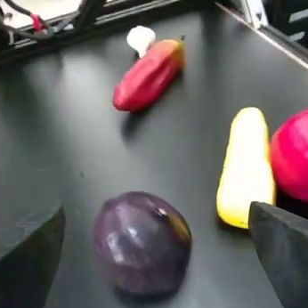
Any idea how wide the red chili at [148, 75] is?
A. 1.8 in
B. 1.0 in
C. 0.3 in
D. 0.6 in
A
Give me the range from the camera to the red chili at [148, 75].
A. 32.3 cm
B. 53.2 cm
A
